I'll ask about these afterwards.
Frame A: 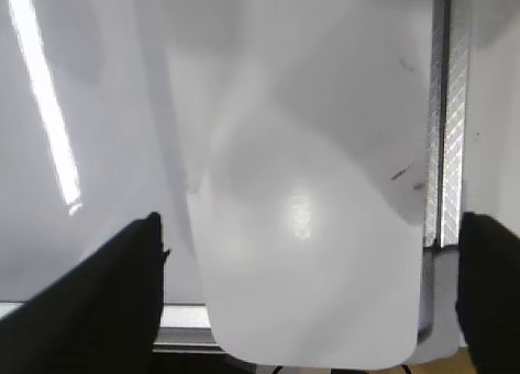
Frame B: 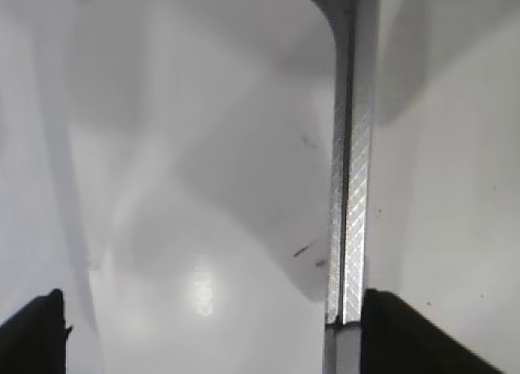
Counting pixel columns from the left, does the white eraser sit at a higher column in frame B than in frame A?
no

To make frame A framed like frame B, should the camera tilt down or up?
up

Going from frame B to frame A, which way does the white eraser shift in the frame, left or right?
right

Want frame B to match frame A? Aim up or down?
down

